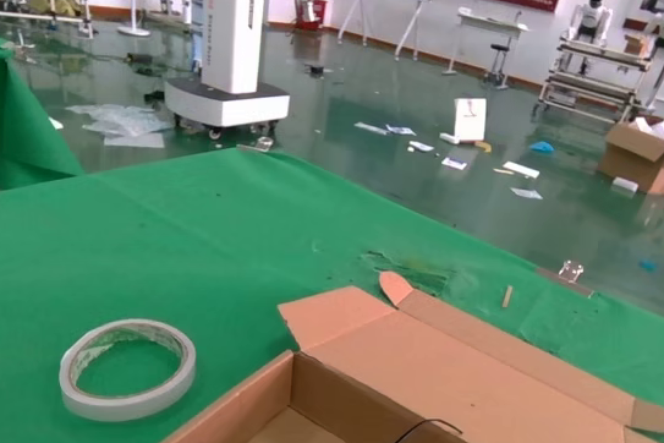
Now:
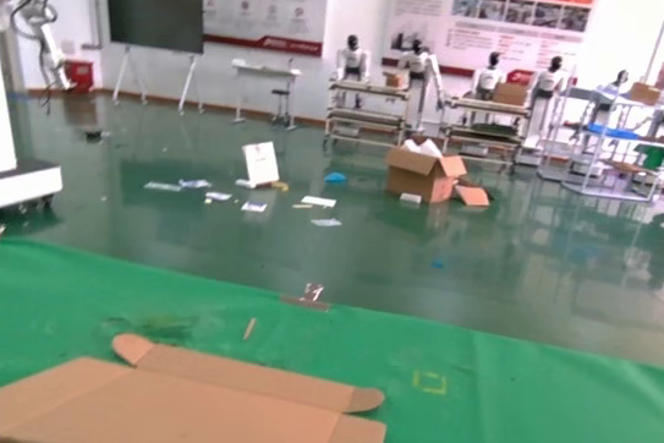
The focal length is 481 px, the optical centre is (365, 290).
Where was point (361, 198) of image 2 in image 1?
[567, 175]
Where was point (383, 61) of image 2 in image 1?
[626, 23]
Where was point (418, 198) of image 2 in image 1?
[635, 186]
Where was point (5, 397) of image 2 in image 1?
[301, 311]
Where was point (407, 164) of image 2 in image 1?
[633, 145]
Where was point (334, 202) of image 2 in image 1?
[537, 173]
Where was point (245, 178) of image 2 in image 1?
[449, 132]
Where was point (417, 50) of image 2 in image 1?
out of view
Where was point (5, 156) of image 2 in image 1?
[250, 79]
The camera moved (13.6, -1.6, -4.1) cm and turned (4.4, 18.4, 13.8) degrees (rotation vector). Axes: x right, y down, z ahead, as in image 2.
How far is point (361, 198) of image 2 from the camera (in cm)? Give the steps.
Same point in image 1: (567, 175)
Lens distortion: small
With the camera's turn undone = (567, 175) rotated by (-4.4, -18.4, -13.8) degrees = (376, 196)
Shift in x = 376 - 361 = 15 px
Pixels from centre = 376 - 365 = 11 px
Depth = (focal length * move right - pixels from centre * move ahead) / shift = (481 * 13.6 - 11 * (-4.1)) / 15 = (6541.6 - (-45.1)) / 15 = 6586.7 / 15 = 439.1 cm
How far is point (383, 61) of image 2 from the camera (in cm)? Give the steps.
Same point in image 1: (626, 23)
Lens distortion: small
With the camera's turn undone = (626, 23) rotated by (-4.4, -18.4, -13.8) degrees = (390, 60)
Shift in x = 390 - 383 = 7 px, too small to triangulate
Depth ~ 664.9 cm
